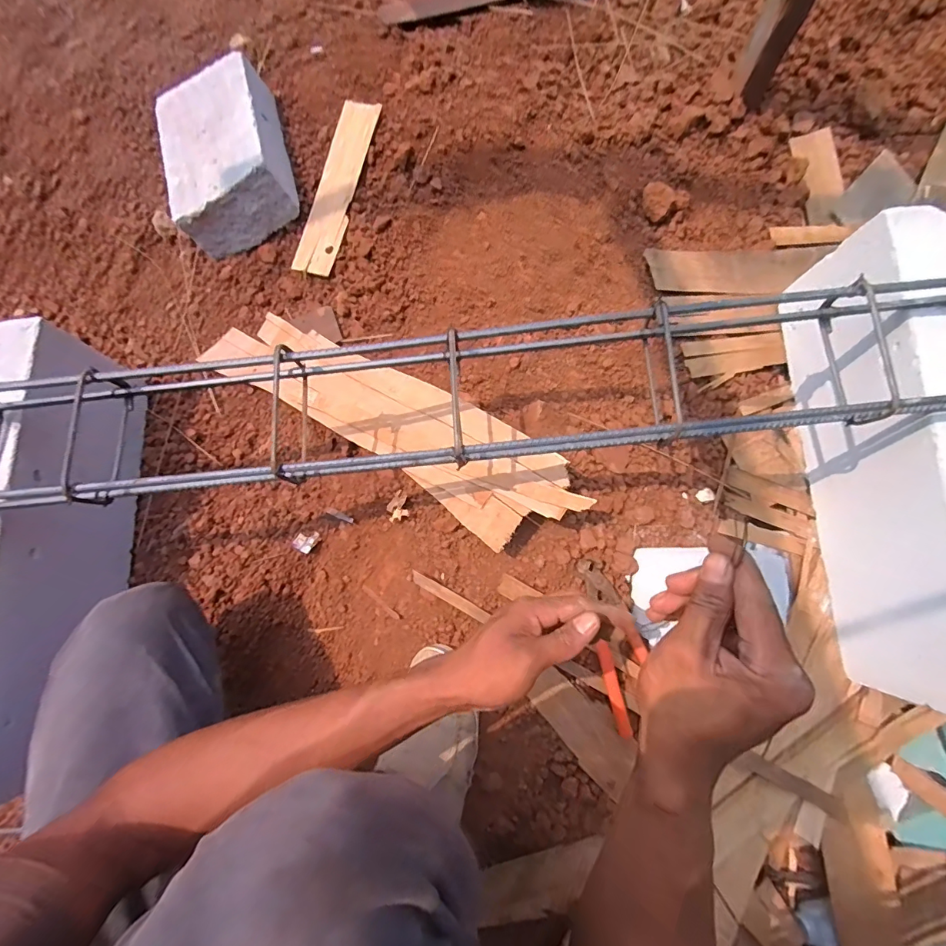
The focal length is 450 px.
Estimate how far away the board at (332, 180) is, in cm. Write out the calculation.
Endpoints: (366, 103), (311, 273)
Real span ≈ 32.8 cm
Span in the image = √((366 - 311)² + (273 - 103)²) = 179 px
Distance = focal length × real span / span in the image = 450 × 32.8 / 179 = 82.5 cm
